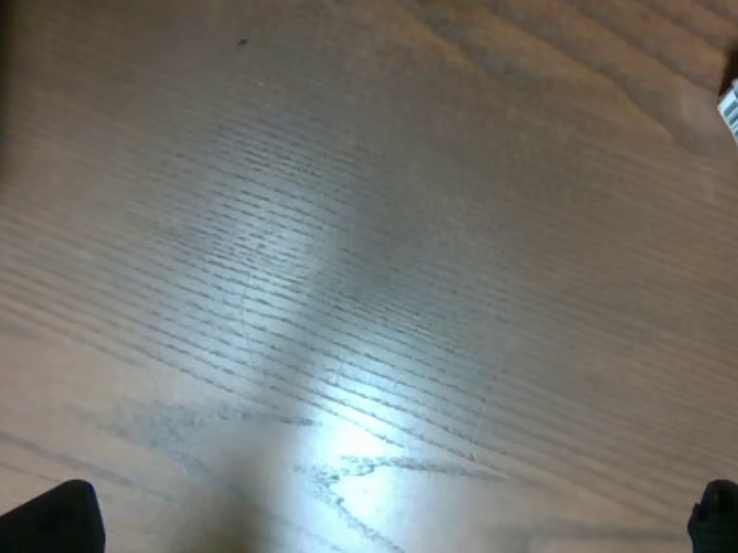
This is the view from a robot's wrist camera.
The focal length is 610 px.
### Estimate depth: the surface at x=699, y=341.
About 0.277 meters.

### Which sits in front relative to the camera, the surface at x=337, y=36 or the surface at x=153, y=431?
The surface at x=337, y=36.

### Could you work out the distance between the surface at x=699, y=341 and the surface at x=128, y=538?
About 0.316 meters.

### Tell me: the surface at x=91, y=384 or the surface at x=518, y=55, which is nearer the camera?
The surface at x=518, y=55.

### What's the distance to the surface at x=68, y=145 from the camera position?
About 0.261 meters.

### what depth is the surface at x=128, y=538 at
About 0.338 meters.

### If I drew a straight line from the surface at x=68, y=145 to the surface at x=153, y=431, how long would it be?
About 0.143 meters.

